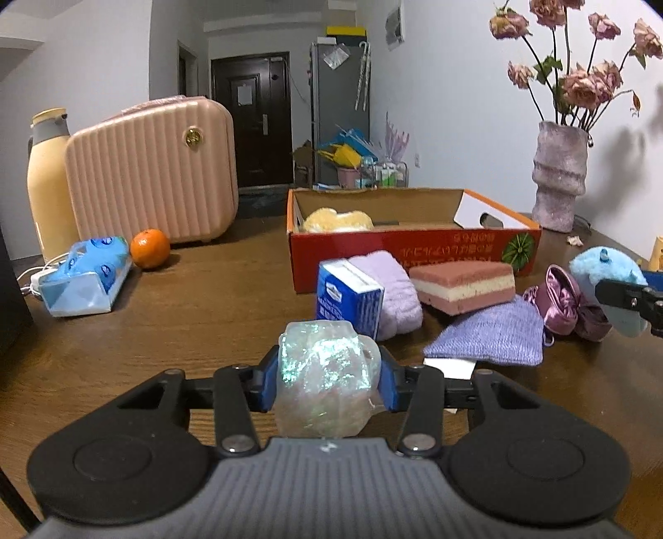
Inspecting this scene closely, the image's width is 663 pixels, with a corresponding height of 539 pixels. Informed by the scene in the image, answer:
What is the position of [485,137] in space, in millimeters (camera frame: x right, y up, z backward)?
(653, 585, -1091)

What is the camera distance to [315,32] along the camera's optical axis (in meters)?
3.512

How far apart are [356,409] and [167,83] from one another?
129.99 inches

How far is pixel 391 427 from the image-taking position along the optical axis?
18.3cm

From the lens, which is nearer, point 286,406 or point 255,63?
point 286,406

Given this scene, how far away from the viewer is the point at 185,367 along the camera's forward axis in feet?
0.769

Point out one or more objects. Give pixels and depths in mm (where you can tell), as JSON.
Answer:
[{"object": "iridescent crinkly soft ball", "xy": [327, 375], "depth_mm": 123}, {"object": "purple knitted pouch", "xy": [492, 338], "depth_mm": 202}, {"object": "yellow bottle", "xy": [47, 182]}, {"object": "lilac towel roll", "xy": [392, 290]}, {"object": "tissue pack", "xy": [83, 282], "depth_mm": 278}, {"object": "satin scrunchie", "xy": [561, 302], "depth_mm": 235}]

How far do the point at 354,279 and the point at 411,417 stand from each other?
5.73 inches

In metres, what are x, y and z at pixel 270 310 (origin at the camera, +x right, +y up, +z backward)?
(-0.061, -0.034, -0.313)

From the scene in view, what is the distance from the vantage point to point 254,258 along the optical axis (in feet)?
1.405

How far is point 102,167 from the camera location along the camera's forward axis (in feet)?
1.235

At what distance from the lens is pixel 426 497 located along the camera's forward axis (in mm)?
43

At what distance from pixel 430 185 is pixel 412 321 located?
5.362 feet

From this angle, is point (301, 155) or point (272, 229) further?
point (301, 155)

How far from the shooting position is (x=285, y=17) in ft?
10.489

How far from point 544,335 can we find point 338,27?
3.356m

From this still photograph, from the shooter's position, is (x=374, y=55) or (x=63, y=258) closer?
(x=63, y=258)

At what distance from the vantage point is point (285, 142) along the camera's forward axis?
438.0 cm
